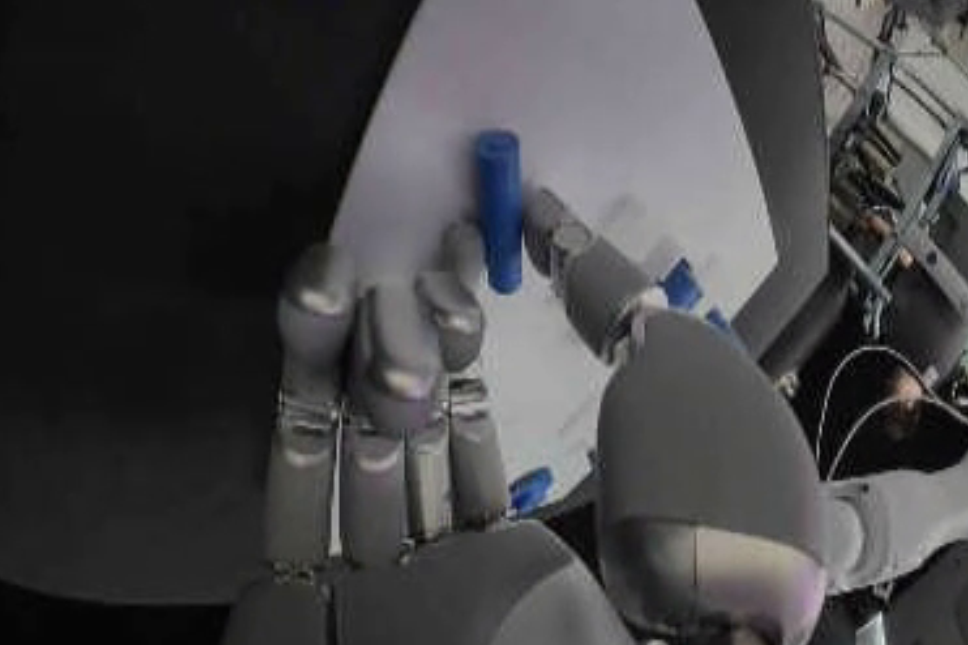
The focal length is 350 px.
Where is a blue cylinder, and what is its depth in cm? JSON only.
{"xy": [497, 160], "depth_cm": 10.0}
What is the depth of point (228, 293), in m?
0.101
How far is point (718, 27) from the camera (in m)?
0.112
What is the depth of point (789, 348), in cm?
108.8
